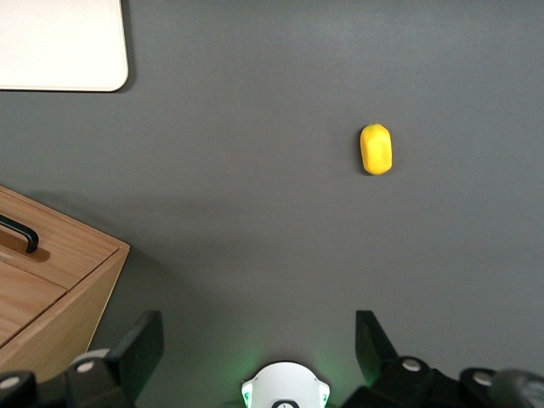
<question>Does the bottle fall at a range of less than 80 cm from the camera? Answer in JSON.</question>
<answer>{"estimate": null}</answer>
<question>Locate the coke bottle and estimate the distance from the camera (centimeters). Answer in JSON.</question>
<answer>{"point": null, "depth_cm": null}</answer>
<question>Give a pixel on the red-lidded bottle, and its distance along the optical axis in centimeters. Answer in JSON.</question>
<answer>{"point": null, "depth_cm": null}</answer>
